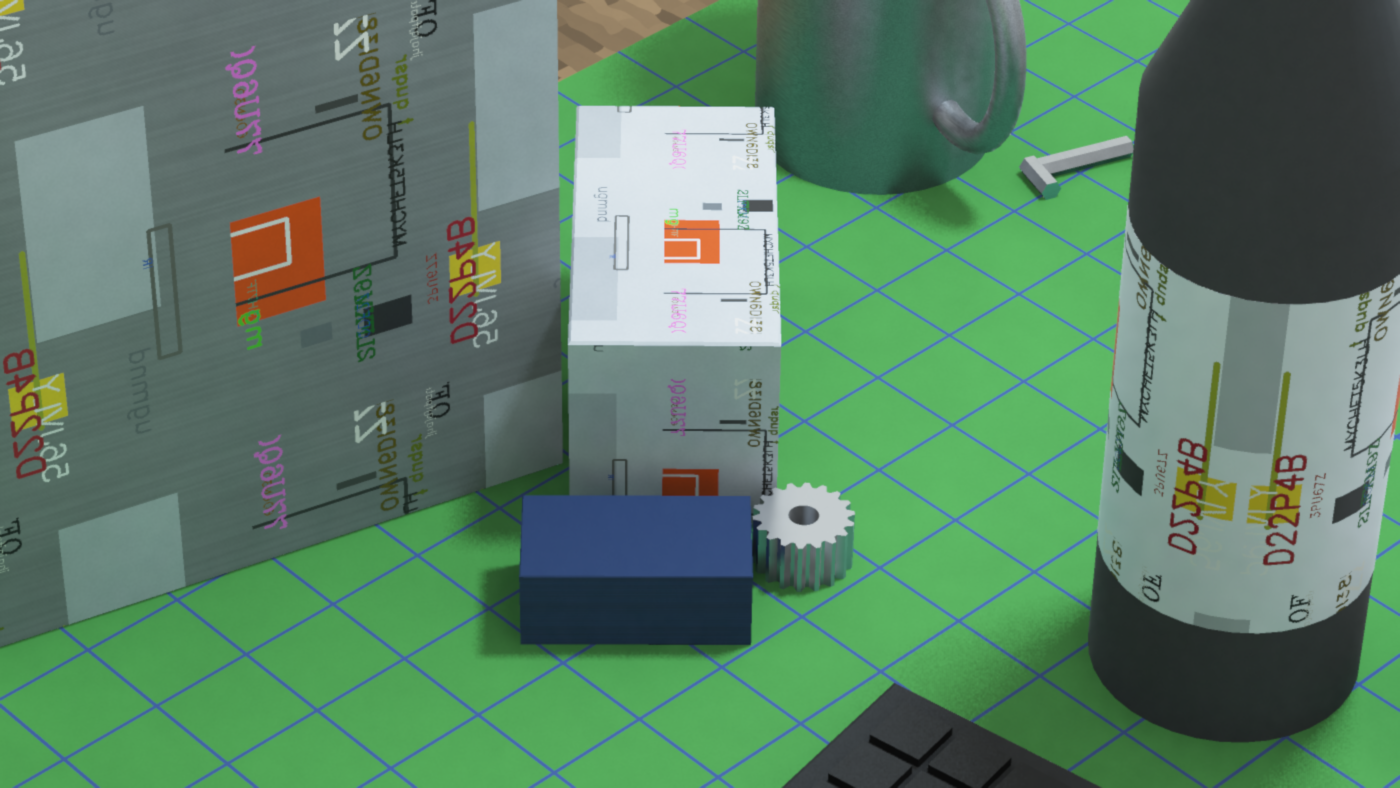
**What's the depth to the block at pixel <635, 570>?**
Its depth is about 1134mm.

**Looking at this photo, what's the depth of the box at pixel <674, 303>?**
Depth: 1162mm.

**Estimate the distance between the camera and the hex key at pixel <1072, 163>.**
It's about 1327mm away.

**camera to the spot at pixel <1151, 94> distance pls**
Roughly 1027mm from the viewpoint.

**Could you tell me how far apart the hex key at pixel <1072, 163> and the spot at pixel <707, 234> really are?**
Around 185mm.

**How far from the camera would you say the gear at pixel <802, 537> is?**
Depth: 1160mm.

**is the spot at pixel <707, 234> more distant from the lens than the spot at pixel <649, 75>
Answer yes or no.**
no

